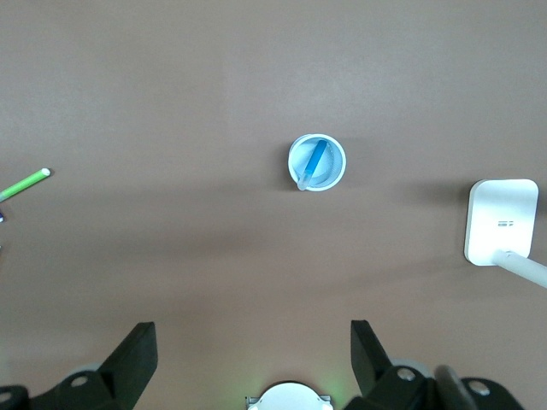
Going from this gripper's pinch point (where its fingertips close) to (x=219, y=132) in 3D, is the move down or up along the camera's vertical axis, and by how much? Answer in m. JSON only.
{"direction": "up", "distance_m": 0.193}

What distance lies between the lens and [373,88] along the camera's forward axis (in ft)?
1.90

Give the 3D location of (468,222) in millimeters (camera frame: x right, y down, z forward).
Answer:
(366, 31, 622)

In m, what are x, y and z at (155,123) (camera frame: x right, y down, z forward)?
(-0.218, -0.151, 0.598)

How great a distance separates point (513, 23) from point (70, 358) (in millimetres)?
1069

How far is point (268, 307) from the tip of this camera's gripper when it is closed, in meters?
0.53

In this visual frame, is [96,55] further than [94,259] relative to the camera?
No

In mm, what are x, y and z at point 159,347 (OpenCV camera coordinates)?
(-247, 299, 697)

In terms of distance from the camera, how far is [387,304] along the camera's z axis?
67.0cm

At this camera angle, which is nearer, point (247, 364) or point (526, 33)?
point (526, 33)

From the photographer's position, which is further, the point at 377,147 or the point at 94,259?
the point at 94,259

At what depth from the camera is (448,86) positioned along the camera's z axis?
1.895ft

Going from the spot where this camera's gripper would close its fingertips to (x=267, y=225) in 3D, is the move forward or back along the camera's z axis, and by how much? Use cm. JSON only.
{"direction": "forward", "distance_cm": 47.3}

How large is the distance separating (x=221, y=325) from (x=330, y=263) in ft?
0.85

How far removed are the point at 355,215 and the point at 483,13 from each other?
1.326 feet

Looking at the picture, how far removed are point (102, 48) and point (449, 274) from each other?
0.77 m

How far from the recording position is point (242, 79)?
579 mm

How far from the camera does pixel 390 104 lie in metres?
0.58

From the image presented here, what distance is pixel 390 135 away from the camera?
59.7cm

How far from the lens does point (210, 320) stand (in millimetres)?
683

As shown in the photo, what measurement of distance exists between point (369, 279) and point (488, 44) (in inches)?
18.50

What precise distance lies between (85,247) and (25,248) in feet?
0.41

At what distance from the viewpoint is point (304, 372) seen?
70.7cm

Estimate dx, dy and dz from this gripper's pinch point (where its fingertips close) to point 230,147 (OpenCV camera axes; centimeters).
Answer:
(-7.2, -16.8, 44.2)

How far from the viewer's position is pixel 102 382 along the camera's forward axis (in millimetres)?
104
